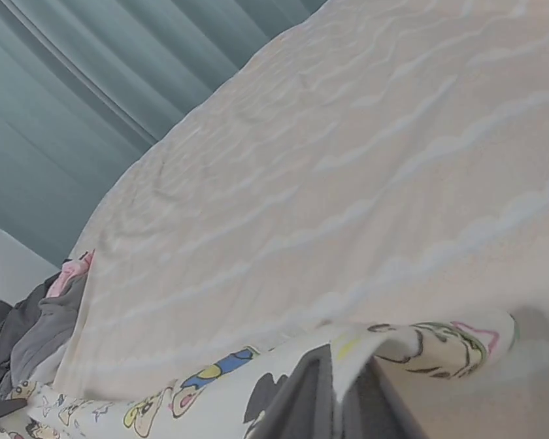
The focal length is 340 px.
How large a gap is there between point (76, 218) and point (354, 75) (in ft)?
7.155

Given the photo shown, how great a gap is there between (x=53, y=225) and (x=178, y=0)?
68.03 inches

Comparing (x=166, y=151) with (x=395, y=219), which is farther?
(x=166, y=151)

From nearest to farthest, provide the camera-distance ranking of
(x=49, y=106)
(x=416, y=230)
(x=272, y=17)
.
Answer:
(x=416, y=230)
(x=272, y=17)
(x=49, y=106)

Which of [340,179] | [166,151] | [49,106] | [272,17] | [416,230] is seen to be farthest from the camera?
[49,106]

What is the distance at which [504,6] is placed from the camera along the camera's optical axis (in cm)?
26.1

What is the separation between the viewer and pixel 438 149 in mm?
228

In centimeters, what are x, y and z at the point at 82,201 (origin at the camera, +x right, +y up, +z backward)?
(-118.7, 8.4, -197.9)

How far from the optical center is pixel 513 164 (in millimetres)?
175

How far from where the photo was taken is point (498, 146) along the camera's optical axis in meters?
0.190

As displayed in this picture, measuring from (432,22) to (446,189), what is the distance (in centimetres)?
27.9

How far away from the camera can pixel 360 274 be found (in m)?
0.221

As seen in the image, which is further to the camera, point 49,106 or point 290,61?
point 49,106

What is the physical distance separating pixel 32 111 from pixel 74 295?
4.541ft

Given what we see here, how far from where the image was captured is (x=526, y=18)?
0.228 m

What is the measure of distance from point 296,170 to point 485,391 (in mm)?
293

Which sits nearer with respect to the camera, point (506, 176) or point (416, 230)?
point (506, 176)

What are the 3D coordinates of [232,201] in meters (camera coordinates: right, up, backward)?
(-0.055, 0.023, -0.452)

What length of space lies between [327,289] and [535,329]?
0.450ft

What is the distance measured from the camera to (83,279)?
773mm

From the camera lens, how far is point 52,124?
5.301 ft

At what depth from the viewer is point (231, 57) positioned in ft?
4.411

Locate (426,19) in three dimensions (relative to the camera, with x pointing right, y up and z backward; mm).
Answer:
(194, 259, -364)
